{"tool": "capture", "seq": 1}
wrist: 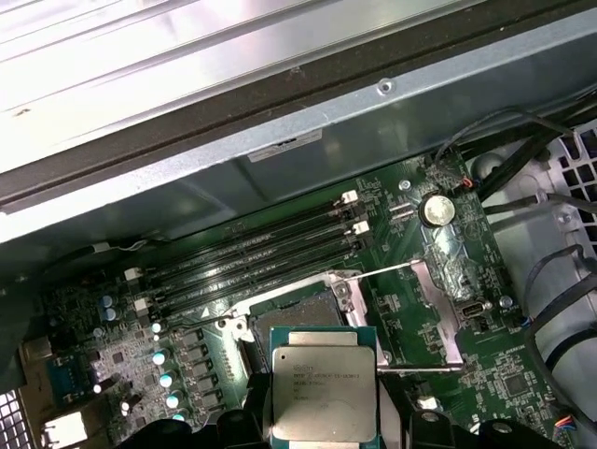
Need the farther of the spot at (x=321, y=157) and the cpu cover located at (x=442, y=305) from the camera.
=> cpu cover located at (x=442, y=305)
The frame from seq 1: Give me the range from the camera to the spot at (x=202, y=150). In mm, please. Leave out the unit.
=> 103
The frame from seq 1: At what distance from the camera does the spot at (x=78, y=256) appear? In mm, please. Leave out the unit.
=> 201
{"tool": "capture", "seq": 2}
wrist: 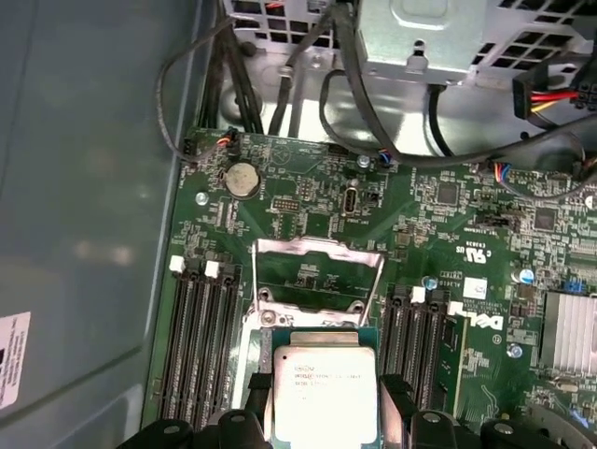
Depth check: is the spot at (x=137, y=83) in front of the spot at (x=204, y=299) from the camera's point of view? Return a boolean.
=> true
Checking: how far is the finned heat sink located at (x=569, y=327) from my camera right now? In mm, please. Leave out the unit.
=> 203
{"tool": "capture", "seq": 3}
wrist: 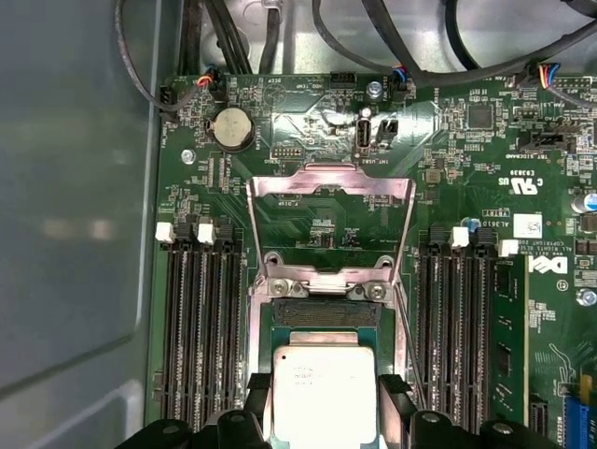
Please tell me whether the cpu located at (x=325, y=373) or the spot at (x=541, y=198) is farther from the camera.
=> spot at (x=541, y=198)
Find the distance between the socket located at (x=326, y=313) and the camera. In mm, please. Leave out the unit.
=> 159
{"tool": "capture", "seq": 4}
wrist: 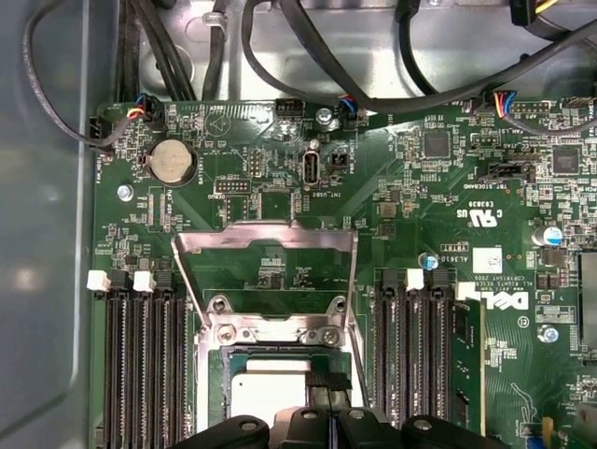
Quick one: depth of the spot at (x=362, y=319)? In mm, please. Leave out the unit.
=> 168
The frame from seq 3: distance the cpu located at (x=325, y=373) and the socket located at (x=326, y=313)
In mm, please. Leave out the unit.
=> 24
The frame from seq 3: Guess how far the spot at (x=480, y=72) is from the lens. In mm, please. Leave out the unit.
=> 173
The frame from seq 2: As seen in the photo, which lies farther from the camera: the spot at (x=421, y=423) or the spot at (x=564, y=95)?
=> spot at (x=564, y=95)
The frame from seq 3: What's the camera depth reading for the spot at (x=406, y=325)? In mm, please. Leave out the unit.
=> 174
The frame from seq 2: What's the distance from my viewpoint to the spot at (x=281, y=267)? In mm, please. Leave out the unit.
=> 221
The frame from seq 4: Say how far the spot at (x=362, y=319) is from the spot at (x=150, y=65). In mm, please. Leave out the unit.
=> 169
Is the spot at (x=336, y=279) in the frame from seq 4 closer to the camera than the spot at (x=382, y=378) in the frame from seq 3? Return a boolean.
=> false
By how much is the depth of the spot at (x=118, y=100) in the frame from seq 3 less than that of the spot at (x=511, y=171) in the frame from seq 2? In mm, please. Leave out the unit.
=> 58
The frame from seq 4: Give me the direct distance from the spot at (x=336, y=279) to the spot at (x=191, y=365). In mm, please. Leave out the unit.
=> 78
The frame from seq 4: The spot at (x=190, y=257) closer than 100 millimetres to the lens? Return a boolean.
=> false
